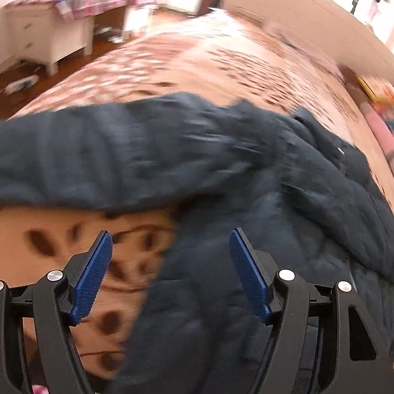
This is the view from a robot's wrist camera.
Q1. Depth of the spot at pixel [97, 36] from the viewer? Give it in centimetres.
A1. The camera is 130.1 centimetres from the spot at pixel [97, 36].

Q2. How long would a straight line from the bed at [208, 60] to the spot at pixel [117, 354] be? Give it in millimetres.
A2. About 618 millimetres.

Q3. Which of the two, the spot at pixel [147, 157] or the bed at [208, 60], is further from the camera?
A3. The bed at [208, 60] is more distant.

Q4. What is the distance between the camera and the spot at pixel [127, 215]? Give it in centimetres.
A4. That's 21.3 centimetres.

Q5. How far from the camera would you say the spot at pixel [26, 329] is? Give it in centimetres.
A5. The depth is 12.3 centimetres.

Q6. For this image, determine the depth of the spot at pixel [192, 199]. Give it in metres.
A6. About 0.221 metres.

